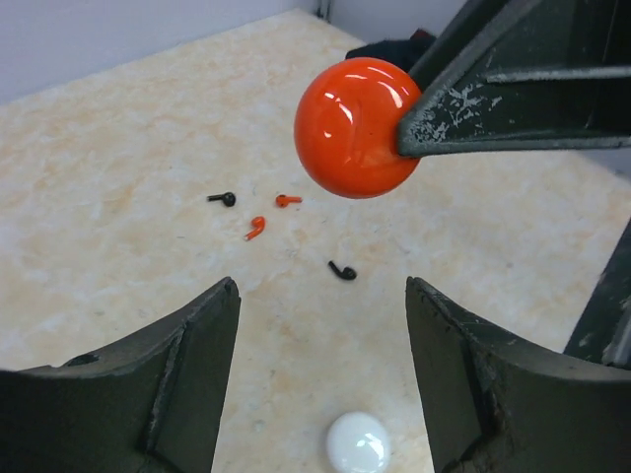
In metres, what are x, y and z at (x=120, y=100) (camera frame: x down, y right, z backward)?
(-0.193, -0.282, -0.538)

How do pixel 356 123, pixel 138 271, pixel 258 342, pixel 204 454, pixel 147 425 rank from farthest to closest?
pixel 138 271, pixel 258 342, pixel 356 123, pixel 204 454, pixel 147 425

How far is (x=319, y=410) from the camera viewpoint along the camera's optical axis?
1.039 feet

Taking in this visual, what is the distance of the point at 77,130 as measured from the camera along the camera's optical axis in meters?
0.49

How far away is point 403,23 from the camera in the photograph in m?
0.73

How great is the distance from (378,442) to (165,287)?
0.23 metres

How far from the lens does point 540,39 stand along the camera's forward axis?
0.401 ft

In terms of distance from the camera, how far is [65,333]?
0.33m

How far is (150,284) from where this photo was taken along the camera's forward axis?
14.55 inches

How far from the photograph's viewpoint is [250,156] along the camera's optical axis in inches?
19.57

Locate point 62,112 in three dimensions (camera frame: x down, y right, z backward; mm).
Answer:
(-166, -344, -508)

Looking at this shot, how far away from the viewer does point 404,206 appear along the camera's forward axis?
0.47 meters

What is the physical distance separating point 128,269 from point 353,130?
0.33 meters

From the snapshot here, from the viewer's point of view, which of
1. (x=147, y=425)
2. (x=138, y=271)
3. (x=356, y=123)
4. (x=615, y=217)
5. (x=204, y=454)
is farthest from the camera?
(x=615, y=217)

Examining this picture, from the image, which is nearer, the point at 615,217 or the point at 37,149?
the point at 37,149

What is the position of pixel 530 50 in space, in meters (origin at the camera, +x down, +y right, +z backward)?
(-0.060, 0.068, -0.123)

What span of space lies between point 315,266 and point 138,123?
1.044ft

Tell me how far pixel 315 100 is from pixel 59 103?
54.4 centimetres

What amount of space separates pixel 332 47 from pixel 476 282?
20.11 inches

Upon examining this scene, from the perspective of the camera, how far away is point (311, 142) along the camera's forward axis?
0.429 ft

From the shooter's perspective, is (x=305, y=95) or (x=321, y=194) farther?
(x=321, y=194)

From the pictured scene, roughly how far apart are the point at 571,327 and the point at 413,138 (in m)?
0.37

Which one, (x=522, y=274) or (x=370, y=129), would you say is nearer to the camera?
(x=370, y=129)
